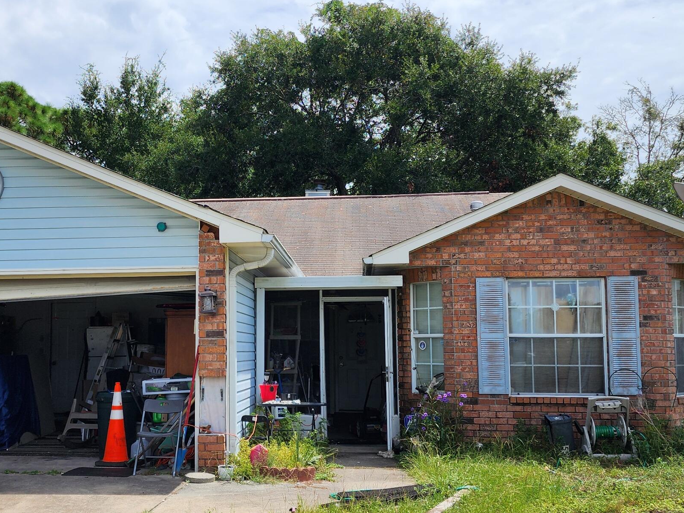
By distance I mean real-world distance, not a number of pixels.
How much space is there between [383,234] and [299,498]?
6.65 meters

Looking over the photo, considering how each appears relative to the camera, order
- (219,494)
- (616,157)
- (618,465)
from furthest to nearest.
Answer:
(616,157)
(618,465)
(219,494)

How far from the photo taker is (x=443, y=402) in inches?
391

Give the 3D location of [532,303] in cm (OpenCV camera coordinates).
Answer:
(236, 59, 1019)

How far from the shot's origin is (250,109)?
26.1 metres

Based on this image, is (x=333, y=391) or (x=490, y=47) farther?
(x=490, y=47)

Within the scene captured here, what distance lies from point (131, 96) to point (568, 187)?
21747 millimetres

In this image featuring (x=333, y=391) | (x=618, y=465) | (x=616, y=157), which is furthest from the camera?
(x=616, y=157)

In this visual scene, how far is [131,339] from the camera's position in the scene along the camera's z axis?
12.5 metres

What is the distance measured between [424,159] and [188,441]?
17.7 metres

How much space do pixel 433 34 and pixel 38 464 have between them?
20.8 metres

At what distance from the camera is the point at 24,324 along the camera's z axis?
1308cm

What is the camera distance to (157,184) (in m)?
25.7

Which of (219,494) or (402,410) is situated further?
(402,410)

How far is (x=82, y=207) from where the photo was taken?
8.51 metres

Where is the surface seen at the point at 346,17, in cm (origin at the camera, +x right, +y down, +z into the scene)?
(11, -812, 2717)

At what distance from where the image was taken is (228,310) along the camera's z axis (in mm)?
8611

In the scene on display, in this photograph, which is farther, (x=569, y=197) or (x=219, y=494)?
(x=569, y=197)

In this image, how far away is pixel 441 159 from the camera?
1018 inches

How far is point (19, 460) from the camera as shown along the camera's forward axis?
9.30 meters

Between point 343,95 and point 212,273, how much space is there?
19.4m

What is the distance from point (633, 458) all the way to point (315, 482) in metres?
3.82

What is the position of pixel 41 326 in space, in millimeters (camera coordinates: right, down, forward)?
(-5193, 1211, 13206)
